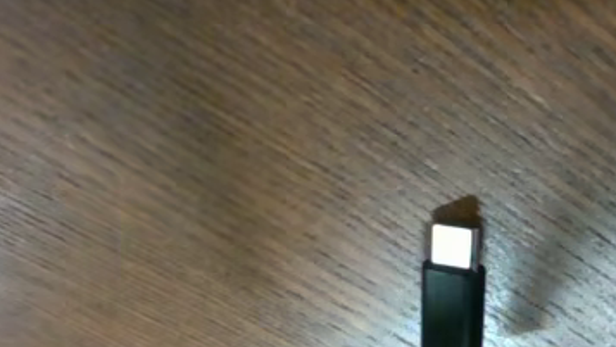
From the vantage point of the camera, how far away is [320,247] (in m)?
0.10

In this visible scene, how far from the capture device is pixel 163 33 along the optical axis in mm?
89

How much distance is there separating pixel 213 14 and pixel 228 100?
1.3 centimetres

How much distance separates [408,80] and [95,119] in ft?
0.17

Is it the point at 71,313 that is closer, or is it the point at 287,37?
the point at 287,37

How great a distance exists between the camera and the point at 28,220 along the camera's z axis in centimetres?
11.4

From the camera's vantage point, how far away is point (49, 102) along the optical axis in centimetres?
10.0

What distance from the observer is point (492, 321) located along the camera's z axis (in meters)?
0.10

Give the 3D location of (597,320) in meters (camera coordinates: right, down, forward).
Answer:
(0.053, 0.026, 0.094)

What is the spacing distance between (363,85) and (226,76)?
0.02m

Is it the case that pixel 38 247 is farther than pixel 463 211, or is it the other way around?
pixel 38 247

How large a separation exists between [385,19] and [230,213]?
0.04m

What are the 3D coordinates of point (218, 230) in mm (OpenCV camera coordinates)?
(-16, 10, 105)

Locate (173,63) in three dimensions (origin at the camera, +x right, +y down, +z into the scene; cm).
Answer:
(-2.0, -1.7, 9.1)

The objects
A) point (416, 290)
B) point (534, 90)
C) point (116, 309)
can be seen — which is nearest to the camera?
point (534, 90)

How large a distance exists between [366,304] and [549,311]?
0.03 meters

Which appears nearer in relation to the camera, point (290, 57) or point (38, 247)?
point (290, 57)

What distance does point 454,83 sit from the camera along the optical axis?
81 mm

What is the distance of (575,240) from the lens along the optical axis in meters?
0.09

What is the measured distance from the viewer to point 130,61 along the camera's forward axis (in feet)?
0.30

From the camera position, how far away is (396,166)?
9.0cm

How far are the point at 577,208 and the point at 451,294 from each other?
2.5cm

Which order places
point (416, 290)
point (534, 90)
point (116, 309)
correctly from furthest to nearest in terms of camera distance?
point (116, 309), point (416, 290), point (534, 90)
